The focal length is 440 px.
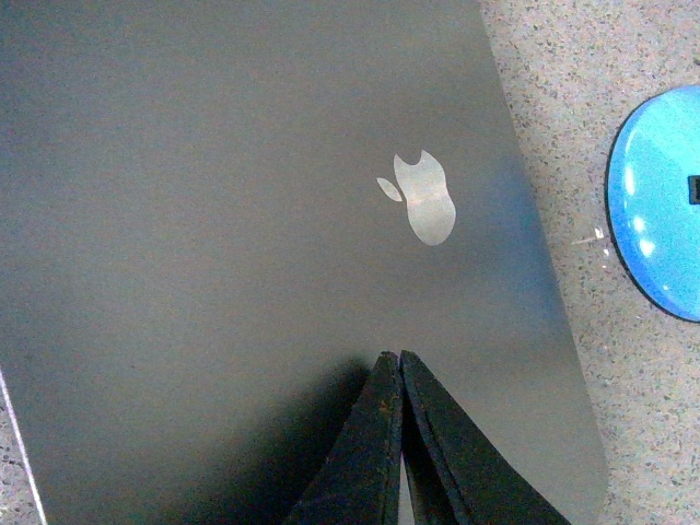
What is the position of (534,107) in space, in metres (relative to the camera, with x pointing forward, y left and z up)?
(0.231, -0.098, 0.086)

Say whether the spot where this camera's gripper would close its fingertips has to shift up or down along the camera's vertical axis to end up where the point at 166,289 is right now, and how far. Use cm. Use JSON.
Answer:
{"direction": "up", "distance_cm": 1.9}

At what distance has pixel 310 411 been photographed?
91 mm

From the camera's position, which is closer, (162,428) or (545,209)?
(162,428)

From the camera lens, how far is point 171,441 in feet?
0.236

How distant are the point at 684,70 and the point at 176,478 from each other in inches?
13.56

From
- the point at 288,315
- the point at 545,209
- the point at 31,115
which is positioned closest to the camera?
the point at 31,115

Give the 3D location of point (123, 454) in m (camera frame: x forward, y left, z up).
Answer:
(0.067, 0.035, -0.029)

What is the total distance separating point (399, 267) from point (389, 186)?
0.071 ft

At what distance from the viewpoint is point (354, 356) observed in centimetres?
10.0

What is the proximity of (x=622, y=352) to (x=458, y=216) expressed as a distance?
164 millimetres

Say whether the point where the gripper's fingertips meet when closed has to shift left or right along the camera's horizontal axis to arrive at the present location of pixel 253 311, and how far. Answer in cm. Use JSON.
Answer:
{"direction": "left", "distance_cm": 2.7}

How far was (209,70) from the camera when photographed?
0.281 feet

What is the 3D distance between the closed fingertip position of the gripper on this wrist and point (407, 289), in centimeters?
2.3

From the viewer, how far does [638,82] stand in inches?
10.04

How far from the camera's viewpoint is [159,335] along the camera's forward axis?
73 mm

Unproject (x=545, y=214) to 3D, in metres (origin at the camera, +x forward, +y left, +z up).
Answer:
(0.227, -0.102, 0.028)

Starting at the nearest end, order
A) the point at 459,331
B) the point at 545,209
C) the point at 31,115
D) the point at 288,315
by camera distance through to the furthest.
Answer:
the point at 31,115, the point at 288,315, the point at 459,331, the point at 545,209

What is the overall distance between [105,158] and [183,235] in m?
0.018

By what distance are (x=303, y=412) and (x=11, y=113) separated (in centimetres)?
7.1

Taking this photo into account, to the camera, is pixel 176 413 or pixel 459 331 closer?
pixel 176 413

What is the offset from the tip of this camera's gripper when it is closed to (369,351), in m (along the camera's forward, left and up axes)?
(0.003, 0.003, 0.003)

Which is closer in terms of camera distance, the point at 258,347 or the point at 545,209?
the point at 258,347

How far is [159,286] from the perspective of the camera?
2.93 inches

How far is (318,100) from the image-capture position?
0.103 m

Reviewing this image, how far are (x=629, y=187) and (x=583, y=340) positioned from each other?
86mm

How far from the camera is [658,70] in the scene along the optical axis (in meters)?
0.261
